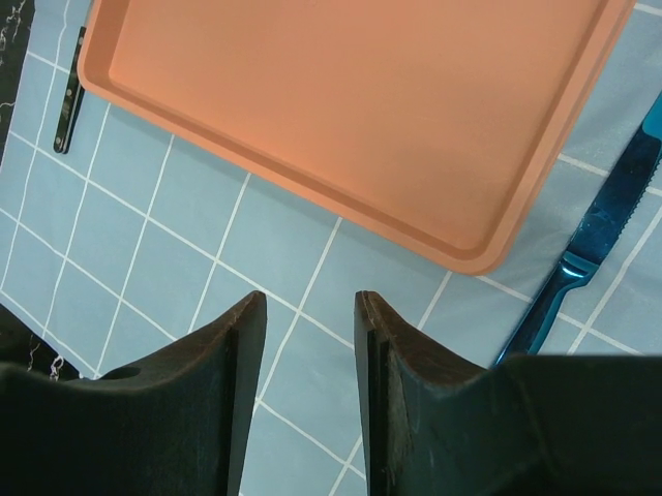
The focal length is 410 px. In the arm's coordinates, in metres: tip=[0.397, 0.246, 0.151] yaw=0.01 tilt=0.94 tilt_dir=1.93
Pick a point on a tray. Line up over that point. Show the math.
Tray: at (417, 118)
Spot straight below the gripper: (397, 274)
Offset right in the picture ~ 0.016 m
Offset up in the picture ~ 0.096 m
Picture right, in the arm's axes = (cos(yaw), sin(yaw)) = (cos(0.01), sin(0.01)) = (1.000, 0.010)
Picture up, in the arm's axes = (-sin(yaw), cos(yaw)) = (-0.010, 1.000)
Move = offset right * picture right + offset up * picture up = 0.016 * (1.000, 0.010) + 0.096 * (-0.010, 1.000) = (0.015, 0.096) m
Target = tip + move = (0.397, 0.246) + (0.015, 0.096) = (0.412, 0.342) m
Length of the move = sqrt(0.015**2 + 0.096**2) = 0.097 m
Lined up before moving (within 0.02 m)? 0.097 >= 0.02, so no
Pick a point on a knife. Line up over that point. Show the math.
Knife: at (607, 214)
Spot straight below the gripper: (397, 274)
Offset right in the picture ~ 0.117 m
Offset up in the picture ~ 0.036 m
Picture right, in the arm's axes = (cos(yaw), sin(yaw)) = (cos(0.01), sin(0.01)) = (1.000, 0.010)
Picture up, in the arm's axes = (-sin(yaw), cos(yaw)) = (-0.010, 1.000)
Move = offset right * picture right + offset up * picture up = 0.117 * (1.000, 0.010) + 0.036 * (-0.010, 1.000) = (0.117, 0.037) m
Target = tip + move = (0.397, 0.246) + (0.117, 0.037) = (0.514, 0.283) m
Length of the move = sqrt(0.117**2 + 0.037**2) = 0.123 m
Lined up before moving (within 0.02 m)? 0.123 >= 0.02, so no
